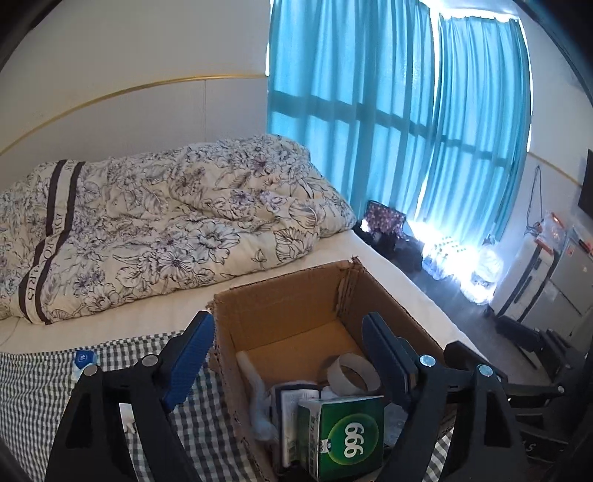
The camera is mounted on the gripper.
depth to the surface at [138, 185]:
24.7 inches.
depth at the surface at [262, 167]:
26.7 inches.
the surface at [143, 321] to the surface at [221, 353] straight line:
12.2 inches.
the surface at [312, 214] depth estimate:
21.7 inches.
the surface at [310, 241] depth estimate:
21.8 inches.
the surface at [143, 321] depth from viewpoint:
16.1 inches.
the surface at [433, 321] depth value:
16.2 inches.
the surface at [221, 353] distance to camera:
8.6 inches.
